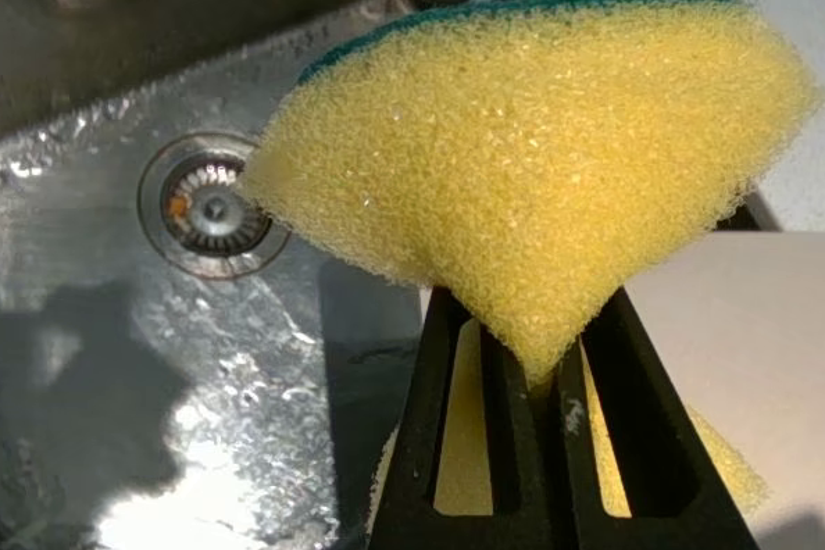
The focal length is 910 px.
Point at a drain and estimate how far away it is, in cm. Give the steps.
Location: (215, 234)
Edge pixels: (179, 141), (233, 276)
Span in the image = √((233 − 179)² + (276 − 141)²) = 145 px
True span ≈ 10.8 cm
Distance = focal length × true span / span in the image = 910 × 10.8 / 145 = 67.8 cm
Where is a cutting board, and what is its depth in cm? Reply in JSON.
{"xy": [771, 307], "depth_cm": 52.9}
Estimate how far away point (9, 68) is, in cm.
55.2
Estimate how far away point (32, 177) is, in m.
0.614
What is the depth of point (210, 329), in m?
0.622
